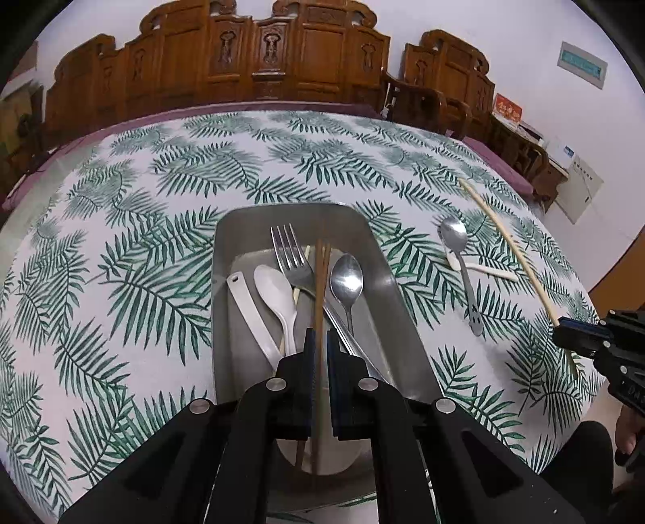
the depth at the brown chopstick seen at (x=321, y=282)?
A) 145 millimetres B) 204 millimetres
B) 204 millimetres
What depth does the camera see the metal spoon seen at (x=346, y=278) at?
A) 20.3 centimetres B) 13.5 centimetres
A) 20.3 centimetres
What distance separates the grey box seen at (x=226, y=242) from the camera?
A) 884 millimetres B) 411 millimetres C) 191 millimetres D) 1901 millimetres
C) 191 millimetres
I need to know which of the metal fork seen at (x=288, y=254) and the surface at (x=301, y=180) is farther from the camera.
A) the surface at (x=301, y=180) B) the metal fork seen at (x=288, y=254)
A) the surface at (x=301, y=180)
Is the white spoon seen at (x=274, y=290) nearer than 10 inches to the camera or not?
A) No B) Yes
B) Yes
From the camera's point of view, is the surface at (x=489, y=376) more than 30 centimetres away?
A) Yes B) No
B) No
